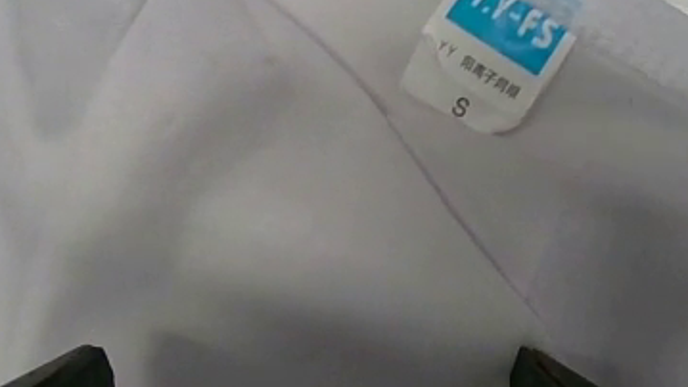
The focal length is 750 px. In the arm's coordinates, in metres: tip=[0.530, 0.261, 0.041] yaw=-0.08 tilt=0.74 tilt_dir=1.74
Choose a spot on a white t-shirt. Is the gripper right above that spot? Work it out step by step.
White t-shirt: pixel (108, 117)
Spot straight below the gripper: (325, 349)
Offset right in the picture ~ -0.050 m
Offset up in the picture ~ 0.049 m
Picture right, in the arm's axes = (cos(yaw), sin(yaw)) = (cos(-0.08), sin(-0.08)) = (0.997, -0.080)
Picture up, in the arm's axes = (-sin(yaw), cos(yaw)) = (0.080, 0.997)
Move = offset right * picture right + offset up * picture up = -0.050 * (0.997, -0.080) + 0.049 * (0.080, 0.997) = (-0.046, 0.053) m
New position = tip + move = (0.530, 0.261) + (-0.046, 0.053) = (0.484, 0.314) m
Length of the move = sqrt((-0.046)**2 + 0.053**2) = 0.070 m
Lined up (within 0.02 m)? 0.070 >= 0.02, so no
